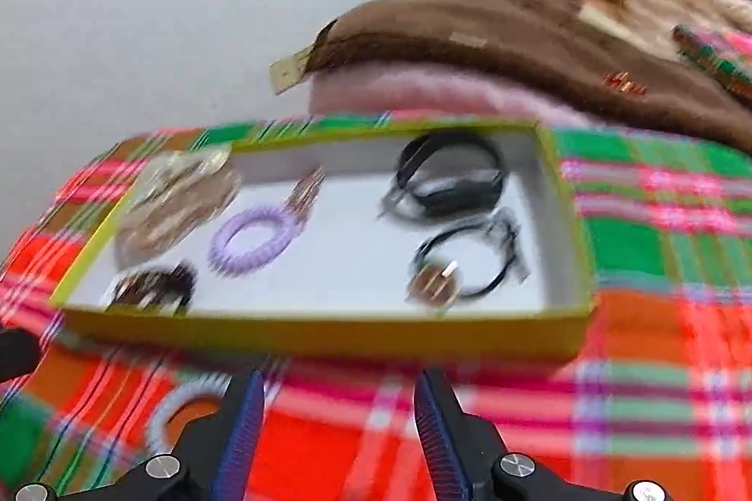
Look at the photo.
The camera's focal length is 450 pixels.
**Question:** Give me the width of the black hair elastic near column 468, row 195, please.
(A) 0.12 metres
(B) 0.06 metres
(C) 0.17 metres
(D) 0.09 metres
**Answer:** (B) 0.06 metres

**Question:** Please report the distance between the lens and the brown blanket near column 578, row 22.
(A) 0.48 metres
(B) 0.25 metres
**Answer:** (A) 0.48 metres

